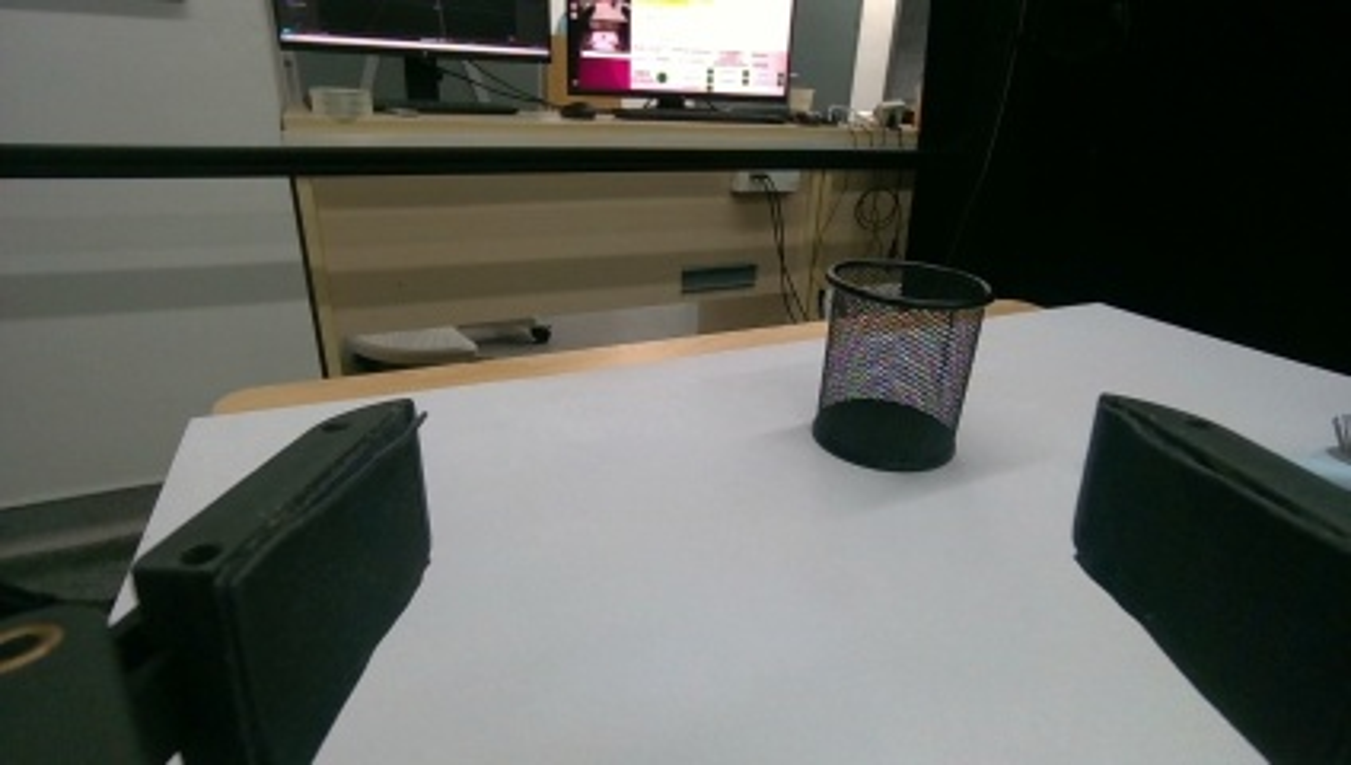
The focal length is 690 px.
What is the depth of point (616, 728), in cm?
22.1
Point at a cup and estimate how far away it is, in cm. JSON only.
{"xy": [906, 307], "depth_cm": 34.3}
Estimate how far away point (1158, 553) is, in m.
0.079
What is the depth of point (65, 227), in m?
1.116
